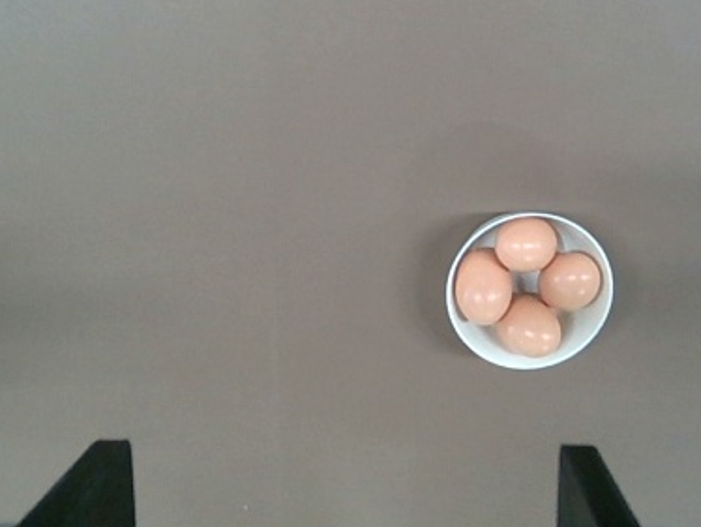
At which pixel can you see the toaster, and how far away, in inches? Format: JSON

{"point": null, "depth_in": null}

Point to a bowl. Format: JSON

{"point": [531, 291]}

